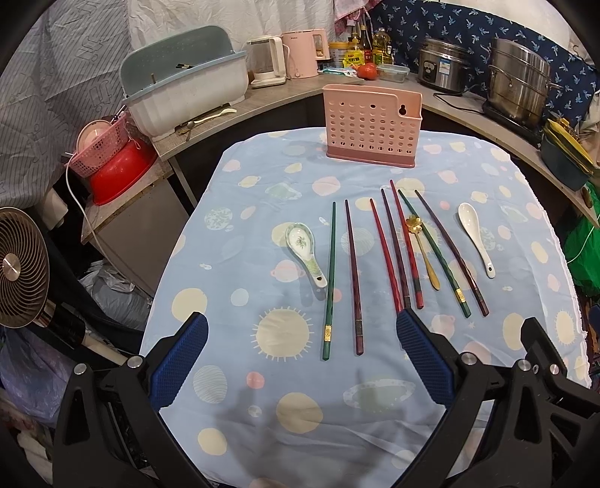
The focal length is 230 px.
Given the surface at 348,63 and the surface at 429,249, return the one closer to the camera.
[A] the surface at 348,63
[B] the surface at 429,249
[B]
Is the surface at 263,343 less than 140 mm out from the lens?
[A] No
[B] Yes
[A]
Need depth of the surface at 168,268 from the camera.
[A] 507 mm
[B] 207 mm
[C] 324 mm
[C]
For the surface at 388,61 and the surface at 140,318, whose distance to the camera is larger?
[A] the surface at 388,61
[B] the surface at 140,318
[A]
Not the pixel distance, the real one: how far is the surface at 388,61 from the surface at 168,268?
[A] 1350 mm
[B] 2035 mm
[A]
Estimate the camera's range to the surface at 271,111.
[A] 362 mm
[B] 659 mm
[B]
Report the point-to-point distance between the surface at 140,318 and the surface at 263,343.
[A] 455 mm
[B] 729 mm
[B]
